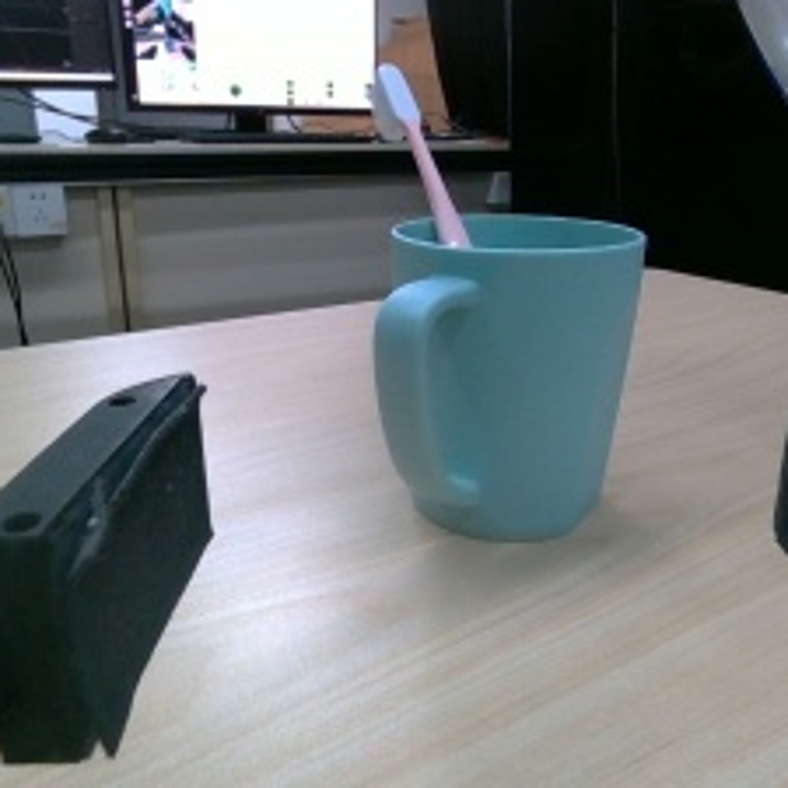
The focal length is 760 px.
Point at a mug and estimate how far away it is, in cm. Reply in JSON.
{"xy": [516, 376], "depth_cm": 23.3}
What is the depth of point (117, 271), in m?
1.435
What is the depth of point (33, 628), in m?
0.064
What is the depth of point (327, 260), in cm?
168.8
